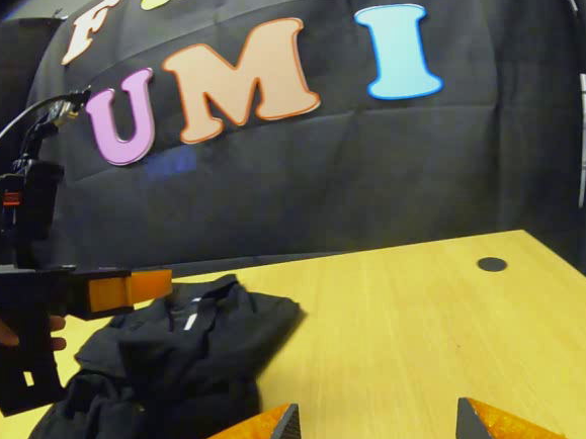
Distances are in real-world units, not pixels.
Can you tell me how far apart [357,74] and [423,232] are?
1.493ft

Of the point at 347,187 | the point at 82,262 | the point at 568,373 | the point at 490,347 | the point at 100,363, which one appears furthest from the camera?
the point at 82,262

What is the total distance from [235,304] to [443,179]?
0.54 meters

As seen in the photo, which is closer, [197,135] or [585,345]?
[585,345]

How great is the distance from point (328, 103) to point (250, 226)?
1.279ft

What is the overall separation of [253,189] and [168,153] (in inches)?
10.93

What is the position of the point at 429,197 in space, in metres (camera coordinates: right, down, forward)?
(0.309, -0.067, 0.725)

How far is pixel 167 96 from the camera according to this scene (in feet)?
2.66

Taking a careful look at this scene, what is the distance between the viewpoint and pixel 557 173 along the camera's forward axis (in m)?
0.62

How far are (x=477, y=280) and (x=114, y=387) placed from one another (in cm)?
59.1

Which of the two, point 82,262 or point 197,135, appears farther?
point 82,262

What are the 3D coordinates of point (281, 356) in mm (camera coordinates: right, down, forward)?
(-20, 197, 398)

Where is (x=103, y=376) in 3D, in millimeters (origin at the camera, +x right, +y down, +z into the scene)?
(-307, 236, 392)

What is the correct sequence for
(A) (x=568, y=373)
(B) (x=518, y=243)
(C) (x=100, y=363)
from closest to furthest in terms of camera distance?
(A) (x=568, y=373) → (C) (x=100, y=363) → (B) (x=518, y=243)

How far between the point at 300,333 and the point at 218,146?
23.01 inches

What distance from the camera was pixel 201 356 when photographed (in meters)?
0.40

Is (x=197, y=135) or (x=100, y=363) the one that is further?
(x=197, y=135)

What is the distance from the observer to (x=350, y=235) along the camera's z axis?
2.629 feet

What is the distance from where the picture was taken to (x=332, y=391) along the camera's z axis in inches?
12.15

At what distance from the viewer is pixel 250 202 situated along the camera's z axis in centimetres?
84.4

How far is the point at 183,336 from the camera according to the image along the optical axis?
1.543 feet

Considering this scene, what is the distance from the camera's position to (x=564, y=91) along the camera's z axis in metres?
0.56

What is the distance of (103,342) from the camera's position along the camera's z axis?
1.648ft
